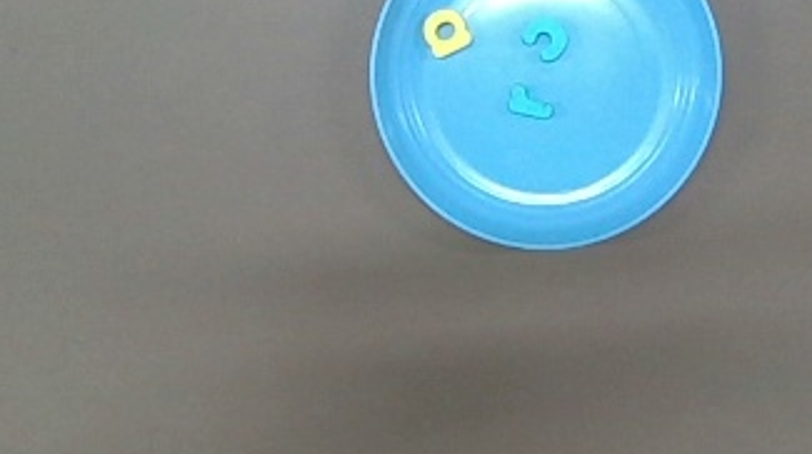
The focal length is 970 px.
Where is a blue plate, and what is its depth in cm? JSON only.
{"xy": [618, 153], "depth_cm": 56.6}
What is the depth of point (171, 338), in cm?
59.3
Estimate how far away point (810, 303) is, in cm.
58.3
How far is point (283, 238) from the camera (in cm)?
58.3
